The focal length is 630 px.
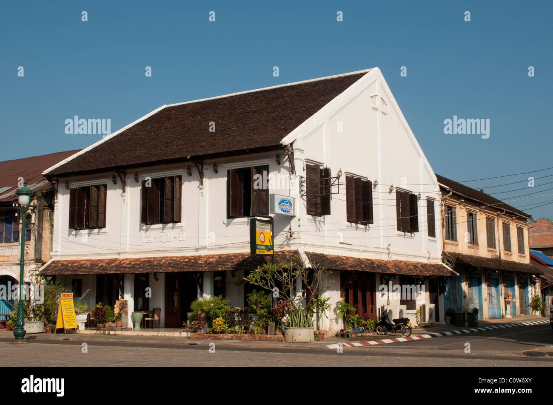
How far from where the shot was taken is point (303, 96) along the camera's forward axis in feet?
86.9

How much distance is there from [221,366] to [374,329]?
41.5 feet

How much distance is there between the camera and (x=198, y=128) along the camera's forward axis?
26.9m

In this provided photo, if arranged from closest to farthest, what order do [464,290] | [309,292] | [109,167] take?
[309,292]
[109,167]
[464,290]

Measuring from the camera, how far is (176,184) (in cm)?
2442

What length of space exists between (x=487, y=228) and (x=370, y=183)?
14361 mm

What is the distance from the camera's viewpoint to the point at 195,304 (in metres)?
22.4

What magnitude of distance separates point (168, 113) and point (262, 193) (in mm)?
10652

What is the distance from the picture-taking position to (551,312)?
79.8 ft

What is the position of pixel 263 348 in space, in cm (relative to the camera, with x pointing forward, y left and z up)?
(1859, 37, -434)

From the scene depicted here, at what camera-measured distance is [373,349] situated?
59.0 feet

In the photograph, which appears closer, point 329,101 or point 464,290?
point 329,101

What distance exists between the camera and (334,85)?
26844mm

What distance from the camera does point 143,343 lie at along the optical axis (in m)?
20.5

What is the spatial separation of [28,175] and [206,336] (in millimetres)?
15371

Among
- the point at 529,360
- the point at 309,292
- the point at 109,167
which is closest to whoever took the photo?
the point at 529,360

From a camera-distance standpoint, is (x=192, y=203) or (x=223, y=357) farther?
(x=192, y=203)

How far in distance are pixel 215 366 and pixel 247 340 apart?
320 inches

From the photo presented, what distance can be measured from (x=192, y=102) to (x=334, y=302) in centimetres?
1336

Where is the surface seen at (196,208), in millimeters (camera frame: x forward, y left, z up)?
(24000, 3059, -228)

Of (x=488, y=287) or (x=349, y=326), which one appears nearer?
(x=349, y=326)

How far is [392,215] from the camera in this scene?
27500 mm
